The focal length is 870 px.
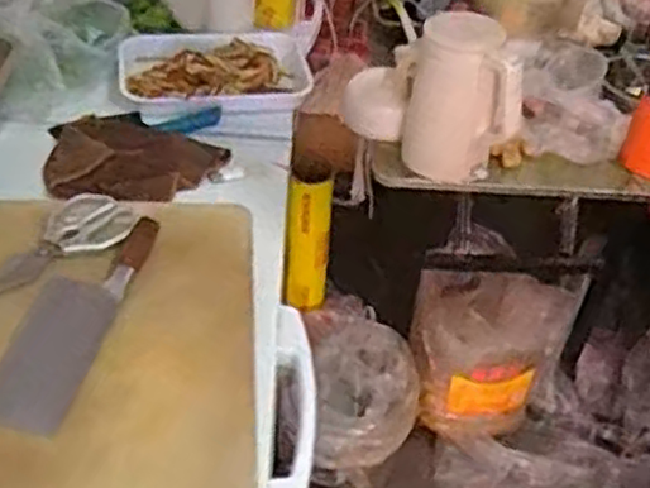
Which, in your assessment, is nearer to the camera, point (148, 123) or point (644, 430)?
point (148, 123)

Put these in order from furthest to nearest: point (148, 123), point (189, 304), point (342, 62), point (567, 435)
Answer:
point (342, 62) > point (567, 435) > point (148, 123) > point (189, 304)

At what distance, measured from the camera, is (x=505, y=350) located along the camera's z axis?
1.751m

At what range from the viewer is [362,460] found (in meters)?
1.733

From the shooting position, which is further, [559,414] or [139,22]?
[559,414]

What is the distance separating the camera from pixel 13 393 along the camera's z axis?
2.993ft

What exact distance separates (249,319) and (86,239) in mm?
237

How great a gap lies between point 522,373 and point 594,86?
0.618 meters

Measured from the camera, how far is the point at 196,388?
933 millimetres

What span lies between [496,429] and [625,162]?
30.68 inches

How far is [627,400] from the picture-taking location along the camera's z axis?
74.00 inches

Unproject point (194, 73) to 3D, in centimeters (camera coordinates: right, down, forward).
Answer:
(-20.9, -27.1, 137.9)

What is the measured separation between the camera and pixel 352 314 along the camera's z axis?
184.4 cm

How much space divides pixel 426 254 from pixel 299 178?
0.357 metres

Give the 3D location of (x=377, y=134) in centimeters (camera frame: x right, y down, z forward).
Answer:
(9.4, -19.7, 156.1)

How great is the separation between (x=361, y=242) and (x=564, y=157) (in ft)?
1.782

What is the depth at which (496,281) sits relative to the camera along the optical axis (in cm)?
179.6

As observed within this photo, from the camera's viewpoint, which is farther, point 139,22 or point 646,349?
point 646,349

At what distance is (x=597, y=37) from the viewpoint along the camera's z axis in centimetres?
170.6

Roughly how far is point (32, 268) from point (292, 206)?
0.672 meters

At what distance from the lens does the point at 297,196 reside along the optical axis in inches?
64.48

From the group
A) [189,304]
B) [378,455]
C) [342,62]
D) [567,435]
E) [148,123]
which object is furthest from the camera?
[342,62]

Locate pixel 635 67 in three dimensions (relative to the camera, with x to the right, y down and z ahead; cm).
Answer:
(58.8, -33.4, 164.6)
